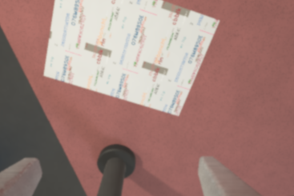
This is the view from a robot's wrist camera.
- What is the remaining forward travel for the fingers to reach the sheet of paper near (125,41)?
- That'd be 29.9 centimetres.
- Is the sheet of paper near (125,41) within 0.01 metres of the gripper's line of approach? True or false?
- False
